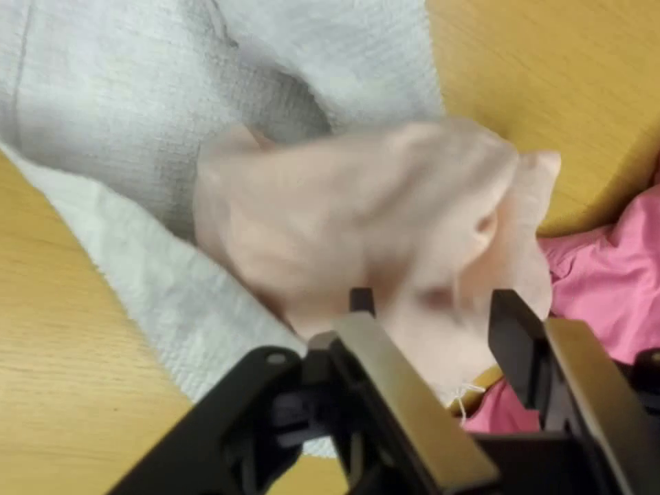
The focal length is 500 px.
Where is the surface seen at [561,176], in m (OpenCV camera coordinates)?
(0.153, -0.047, 0.329)

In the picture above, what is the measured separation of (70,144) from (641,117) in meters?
0.342

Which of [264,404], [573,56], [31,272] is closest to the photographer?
[264,404]

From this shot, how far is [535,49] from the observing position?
286 millimetres

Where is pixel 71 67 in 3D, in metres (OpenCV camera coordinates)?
(-0.112, -0.078, 0.223)

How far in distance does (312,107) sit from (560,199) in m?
0.188

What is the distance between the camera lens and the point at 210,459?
8.4cm

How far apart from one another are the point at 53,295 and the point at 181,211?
8.1cm

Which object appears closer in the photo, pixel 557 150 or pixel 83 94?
pixel 83 94

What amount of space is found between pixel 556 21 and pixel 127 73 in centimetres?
23.1

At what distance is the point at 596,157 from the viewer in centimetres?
33.3

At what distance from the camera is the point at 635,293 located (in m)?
0.349

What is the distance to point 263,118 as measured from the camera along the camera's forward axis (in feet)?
0.834

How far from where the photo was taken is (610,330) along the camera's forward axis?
36.3 cm

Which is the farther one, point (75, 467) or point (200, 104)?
point (75, 467)

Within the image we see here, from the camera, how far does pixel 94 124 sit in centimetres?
23.4

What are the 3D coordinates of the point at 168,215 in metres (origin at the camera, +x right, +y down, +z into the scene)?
(-0.082, -0.016, 0.259)

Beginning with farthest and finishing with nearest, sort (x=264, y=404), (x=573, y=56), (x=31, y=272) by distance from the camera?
1. (x=573, y=56)
2. (x=31, y=272)
3. (x=264, y=404)

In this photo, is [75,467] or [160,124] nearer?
[160,124]

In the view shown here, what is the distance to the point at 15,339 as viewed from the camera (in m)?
0.271

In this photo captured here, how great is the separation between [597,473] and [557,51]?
0.274 m

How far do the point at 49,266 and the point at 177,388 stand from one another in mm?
107

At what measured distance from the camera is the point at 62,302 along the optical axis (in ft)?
0.887
